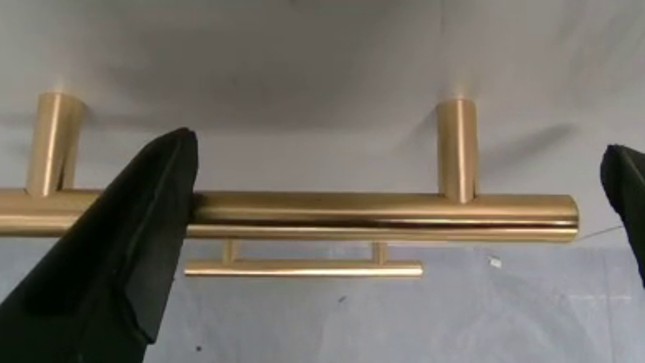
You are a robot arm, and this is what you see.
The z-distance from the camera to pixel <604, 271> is 51 cm.
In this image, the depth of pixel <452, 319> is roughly 51 cm.
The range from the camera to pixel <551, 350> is 50 cm.
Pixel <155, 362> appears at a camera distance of 51 cm.
